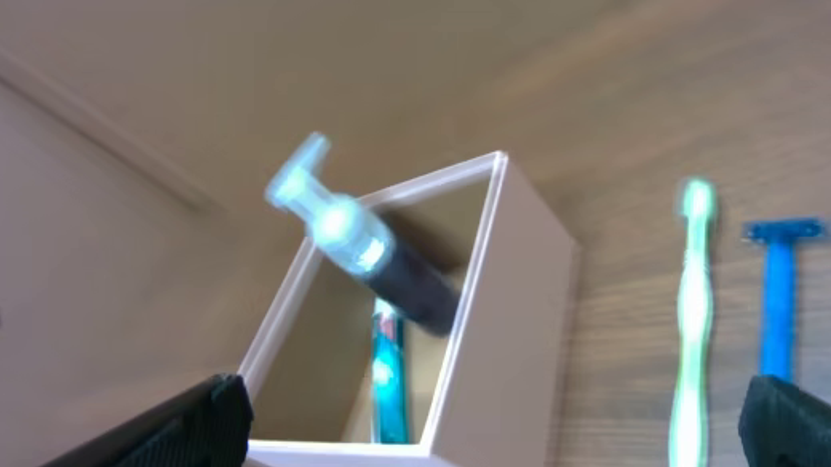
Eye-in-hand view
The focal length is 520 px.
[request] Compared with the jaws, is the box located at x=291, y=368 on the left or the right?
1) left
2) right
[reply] 1
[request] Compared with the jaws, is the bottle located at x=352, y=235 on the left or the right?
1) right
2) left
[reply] 2
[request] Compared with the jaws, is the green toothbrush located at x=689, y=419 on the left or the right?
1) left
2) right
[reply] 2
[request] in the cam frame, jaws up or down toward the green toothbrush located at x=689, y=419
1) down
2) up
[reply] 1
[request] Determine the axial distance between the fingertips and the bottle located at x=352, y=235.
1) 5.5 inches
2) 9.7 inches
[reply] 2
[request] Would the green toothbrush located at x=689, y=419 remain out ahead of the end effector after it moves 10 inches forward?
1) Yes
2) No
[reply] 2
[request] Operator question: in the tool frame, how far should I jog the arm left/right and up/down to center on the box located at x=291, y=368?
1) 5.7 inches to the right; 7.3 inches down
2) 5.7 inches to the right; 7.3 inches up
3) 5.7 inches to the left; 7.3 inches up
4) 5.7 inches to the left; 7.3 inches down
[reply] 4
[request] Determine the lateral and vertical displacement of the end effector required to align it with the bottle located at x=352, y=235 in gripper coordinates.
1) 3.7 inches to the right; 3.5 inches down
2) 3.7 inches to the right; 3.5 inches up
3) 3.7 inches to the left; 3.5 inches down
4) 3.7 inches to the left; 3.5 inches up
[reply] 3
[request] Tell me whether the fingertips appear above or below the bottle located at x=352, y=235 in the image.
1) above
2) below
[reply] 2
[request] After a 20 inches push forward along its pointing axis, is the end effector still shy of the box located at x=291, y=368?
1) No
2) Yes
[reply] 1
